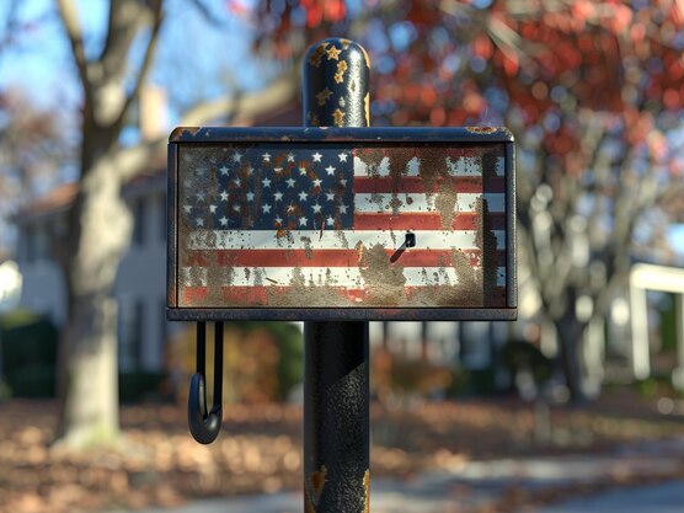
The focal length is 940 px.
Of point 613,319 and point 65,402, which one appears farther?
point 613,319

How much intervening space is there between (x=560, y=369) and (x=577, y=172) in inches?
395

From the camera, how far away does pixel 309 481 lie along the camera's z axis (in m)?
2.01

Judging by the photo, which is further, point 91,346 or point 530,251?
point 530,251

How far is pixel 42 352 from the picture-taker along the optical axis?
2758 centimetres

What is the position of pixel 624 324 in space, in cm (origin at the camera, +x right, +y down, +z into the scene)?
(1001, 240, 3329)

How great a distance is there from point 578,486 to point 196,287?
30.9ft

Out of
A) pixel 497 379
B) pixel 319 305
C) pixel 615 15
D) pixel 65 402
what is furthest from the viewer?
pixel 497 379

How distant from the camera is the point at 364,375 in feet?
6.68

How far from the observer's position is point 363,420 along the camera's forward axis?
202 cm

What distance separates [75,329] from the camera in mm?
11572

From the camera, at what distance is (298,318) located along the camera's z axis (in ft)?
5.54

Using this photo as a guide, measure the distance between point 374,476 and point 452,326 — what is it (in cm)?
1796

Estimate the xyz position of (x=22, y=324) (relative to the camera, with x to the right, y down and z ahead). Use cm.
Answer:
(-954, 202, 2794)

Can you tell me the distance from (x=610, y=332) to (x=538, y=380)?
7.61 metres

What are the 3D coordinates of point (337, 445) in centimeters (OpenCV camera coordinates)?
(-1, 40, 200)

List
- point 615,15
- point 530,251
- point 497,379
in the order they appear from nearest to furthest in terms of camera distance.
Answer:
1. point 615,15
2. point 530,251
3. point 497,379

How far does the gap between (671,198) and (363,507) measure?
88.4 ft

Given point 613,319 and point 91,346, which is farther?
point 613,319

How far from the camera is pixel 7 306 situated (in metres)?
54.0

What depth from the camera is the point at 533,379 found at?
91.1ft

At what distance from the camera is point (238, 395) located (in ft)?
59.2

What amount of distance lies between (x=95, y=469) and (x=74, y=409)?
1.58m
